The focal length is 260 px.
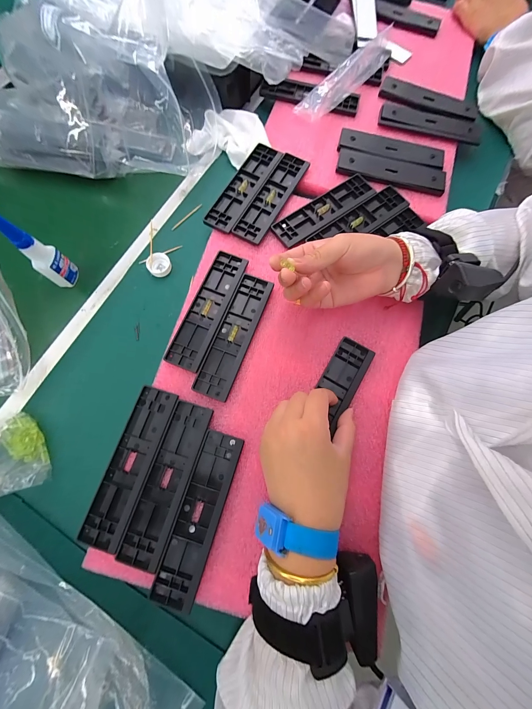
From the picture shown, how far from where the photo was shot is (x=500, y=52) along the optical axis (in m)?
0.41

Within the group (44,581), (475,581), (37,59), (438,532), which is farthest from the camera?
(37,59)

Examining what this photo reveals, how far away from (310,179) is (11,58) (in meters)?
0.49

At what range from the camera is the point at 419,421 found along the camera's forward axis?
0.25 metres

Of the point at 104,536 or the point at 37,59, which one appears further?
the point at 37,59

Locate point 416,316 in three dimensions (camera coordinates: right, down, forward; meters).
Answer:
(0.188, -0.047, 0.326)

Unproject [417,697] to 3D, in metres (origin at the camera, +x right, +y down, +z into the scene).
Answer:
(0.096, 0.217, 0.165)

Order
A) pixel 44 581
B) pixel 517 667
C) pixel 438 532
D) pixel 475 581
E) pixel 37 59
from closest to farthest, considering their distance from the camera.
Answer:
pixel 517 667 → pixel 475 581 → pixel 438 532 → pixel 44 581 → pixel 37 59

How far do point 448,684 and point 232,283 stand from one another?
1.216ft

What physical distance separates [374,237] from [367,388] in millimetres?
167

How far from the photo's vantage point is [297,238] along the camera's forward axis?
13.89 inches

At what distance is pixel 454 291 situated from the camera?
25.8cm

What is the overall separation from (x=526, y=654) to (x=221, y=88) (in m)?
0.65

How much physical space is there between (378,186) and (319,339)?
0.827 ft

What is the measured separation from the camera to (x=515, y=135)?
16.80 inches

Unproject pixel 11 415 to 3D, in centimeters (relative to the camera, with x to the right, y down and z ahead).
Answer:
(-29.1, 7.0, 29.9)

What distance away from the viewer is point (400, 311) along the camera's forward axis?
0.33 m

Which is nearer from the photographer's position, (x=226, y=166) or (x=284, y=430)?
(x=284, y=430)

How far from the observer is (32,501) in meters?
0.29

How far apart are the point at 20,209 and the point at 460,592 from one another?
2.413 feet

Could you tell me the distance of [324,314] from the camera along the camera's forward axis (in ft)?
1.09

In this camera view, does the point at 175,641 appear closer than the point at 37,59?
Yes

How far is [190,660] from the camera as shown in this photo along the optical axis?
0.835 ft
